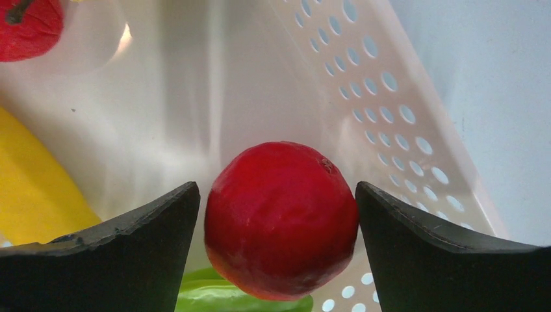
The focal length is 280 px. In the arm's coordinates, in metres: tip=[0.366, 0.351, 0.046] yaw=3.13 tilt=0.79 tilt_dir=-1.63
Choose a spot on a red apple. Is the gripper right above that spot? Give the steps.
Red apple: at (282, 217)
Going straight down, the gripper lands at: (276, 189)
Offset right in the image ≈ 0.000 m
Offset up in the image ≈ -0.001 m
Image right, in the arm's axes = (cos(yaw), sin(yaw)) = (cos(3.13), sin(3.13)) = (-1.000, 0.012)
Image up, in the arm's axes = (-sin(yaw), cos(yaw)) = (-0.012, -1.000)
Move = offset right × image right + offset up × image up = 0.000 × (-1.000, 0.012) + (-0.001) × (-0.012, -1.000) = (0.000, 0.001) m
New position = tip + move = (0.366, 0.351) + (0.000, 0.001) = (0.366, 0.352) m
Length of the move = √(0.000² + 0.001²) = 0.001 m
Lined up (within 0.02 m)? 0.001 < 0.02, so yes
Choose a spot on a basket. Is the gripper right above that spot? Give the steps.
Basket: at (297, 71)
Going straight down, the gripper lands at: (276, 189)
Offset right in the image ≈ 0.013 m
Offset up in the image ≈ 0.067 m
Image right, in the arm's axes = (cos(yaw), sin(yaw)) = (cos(3.13), sin(3.13)) = (-1.000, 0.012)
Image up, in the arm's axes = (-sin(yaw), cos(yaw)) = (-0.012, -1.000)
Move = offset right × image right + offset up × image up = 0.013 × (-1.000, 0.012) + 0.067 × (-0.012, -1.000) = (-0.014, -0.067) m
New position = tip + move = (0.366, 0.351) + (-0.014, -0.067) = (0.352, 0.284) m
Length of the move = √((-0.014)² + (-0.067)²) = 0.068 m
Lined up (within 0.02 m)? 0.068 ≥ 0.02, so no
